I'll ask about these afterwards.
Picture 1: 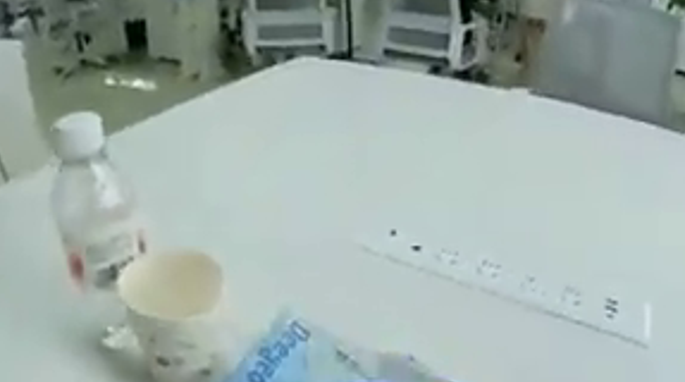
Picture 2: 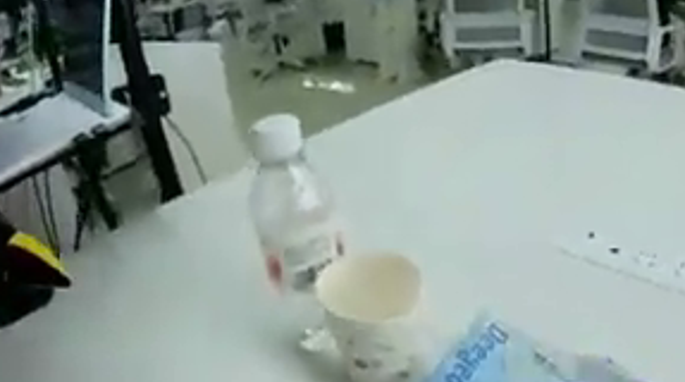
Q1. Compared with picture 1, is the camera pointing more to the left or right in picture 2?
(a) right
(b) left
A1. (b)

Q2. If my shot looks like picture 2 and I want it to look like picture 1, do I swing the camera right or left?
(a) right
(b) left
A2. (a)

